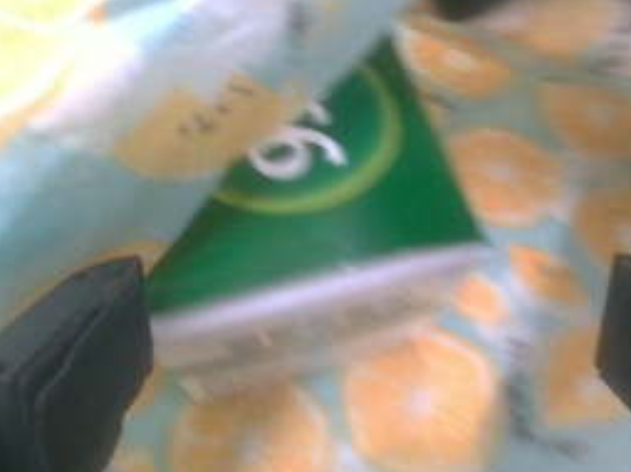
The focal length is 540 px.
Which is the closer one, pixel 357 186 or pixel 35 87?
pixel 35 87

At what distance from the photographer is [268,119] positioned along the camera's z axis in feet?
0.353

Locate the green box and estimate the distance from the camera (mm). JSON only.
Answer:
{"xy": [317, 216], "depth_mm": 112}

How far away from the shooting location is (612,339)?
0.295ft

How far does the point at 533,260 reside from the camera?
19.4 cm

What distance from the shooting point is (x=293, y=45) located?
0.098 metres

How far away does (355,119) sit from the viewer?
0.123m

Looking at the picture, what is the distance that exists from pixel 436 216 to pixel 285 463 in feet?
0.294

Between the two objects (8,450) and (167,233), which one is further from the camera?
(167,233)

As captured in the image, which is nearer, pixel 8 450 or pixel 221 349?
pixel 8 450

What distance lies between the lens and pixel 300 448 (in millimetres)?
159

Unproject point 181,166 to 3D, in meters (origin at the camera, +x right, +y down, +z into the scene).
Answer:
(-0.025, -0.013, 0.101)

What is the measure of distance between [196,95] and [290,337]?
0.061 meters

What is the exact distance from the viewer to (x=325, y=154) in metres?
0.118

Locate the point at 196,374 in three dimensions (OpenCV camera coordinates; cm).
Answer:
(-3.0, 3.5, 13.6)

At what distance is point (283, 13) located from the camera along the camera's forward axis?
94 mm

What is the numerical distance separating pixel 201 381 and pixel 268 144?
2.64 inches

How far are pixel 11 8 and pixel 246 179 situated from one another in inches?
2.01
